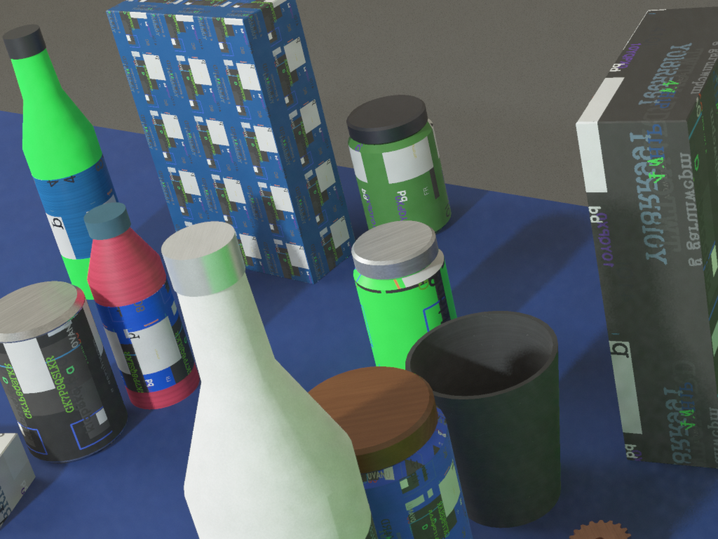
(1) From where this photo was taken, how far away is the jar @ [399, 451]? Roughly is fine.
Solution: I'd say 67 centimetres.
(2) In terms of depth, which comes first from the camera: the point at [569, 161] or the point at [80, 380]?
Solution: The point at [80, 380], by the look of it.
(3) Tell me how far into the scene the bottle @ [138, 311] sits, measured from the camera. Roughly is fine.
Solution: 98 centimetres, roughly.
(4) Could you tell me how far apart the jar @ [399, 451] and the point at [291, 145] really are? Roughly is fine.
Solution: Estimated: 45 centimetres.
(5) How far into the scene is the point at [503, 105], counting from the camera? Roughly is fine.
Solution: Looks like 332 centimetres.
(6) Q: distance between the point at [272, 330] and the bottle @ [138, 311]? Roughly is fine.
Solution: That's roughly 13 centimetres.
(7) How much more distant than the point at [259, 478] is the point at [291, 145]? Roughly is fine.
Solution: 51 centimetres behind.
(8) What depth does the camera see the point at [272, 330] at? Roughly is fine.
Solution: Looks like 108 centimetres.
